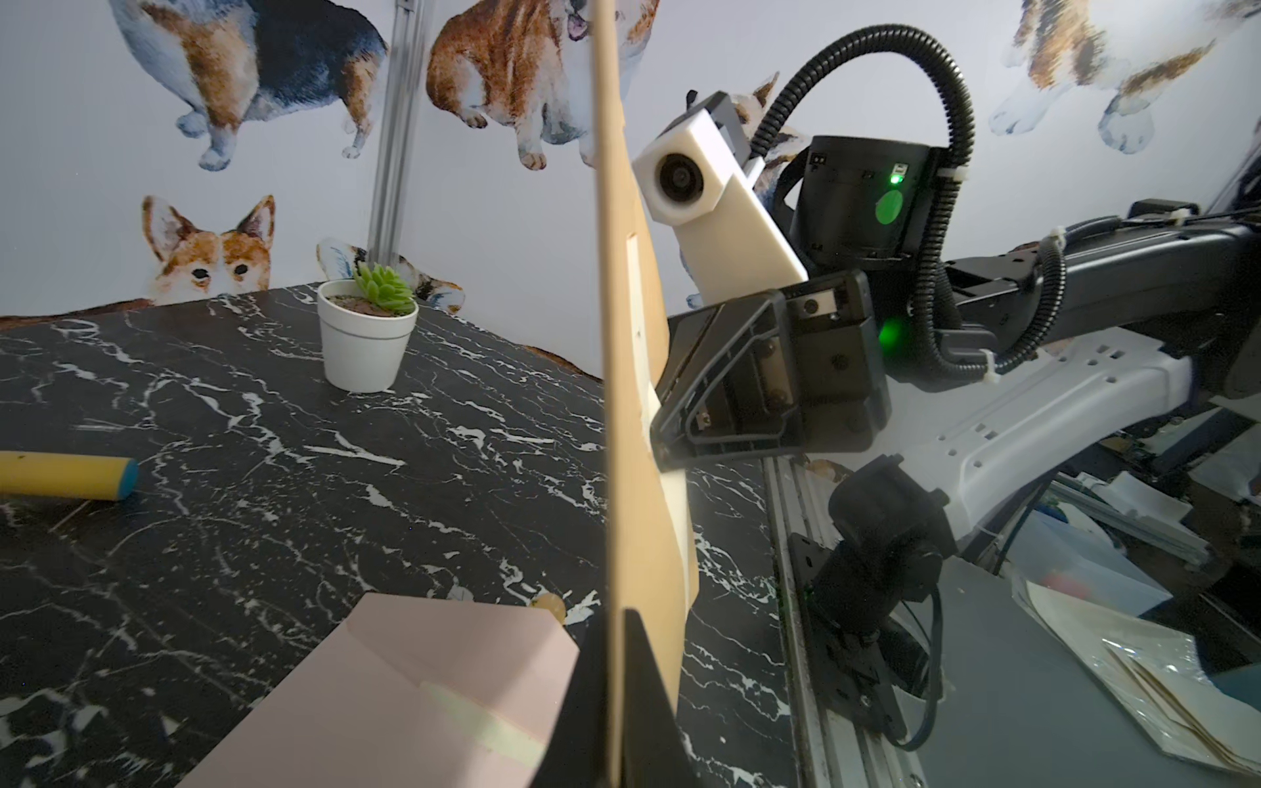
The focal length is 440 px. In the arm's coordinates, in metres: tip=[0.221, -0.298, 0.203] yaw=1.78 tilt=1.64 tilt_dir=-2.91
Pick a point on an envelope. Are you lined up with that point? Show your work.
Envelope: pixel (422, 699)
Where the gripper would land if lowered straight down: (618, 633)
Gap right in the picture ≈ -0.048 m
Gap up in the picture ≈ 0.096 m, after correcting for the viewing angle (in raw pixels, the point is below the landing spot)
Picture right, in the arm's axes = (cos(yaw), sin(yaw)) = (cos(1.78), sin(1.78)) = (-0.208, 0.978)
Picture up, in the arm's axes = (-sin(yaw), cos(yaw)) = (-0.978, -0.208)
Move = gap right × picture right + gap up × picture up = -0.048 × (-0.208, 0.978) + 0.096 × (-0.978, -0.208) = (-0.084, -0.067) m
Target = tip + move = (0.221, -0.298) + (-0.084, -0.067) = (0.137, -0.365) m
Length of the move = √((-0.084)² + (-0.067)²) = 0.107 m
Lined up (within 0.02 m)? 0.107 ≥ 0.02, so no
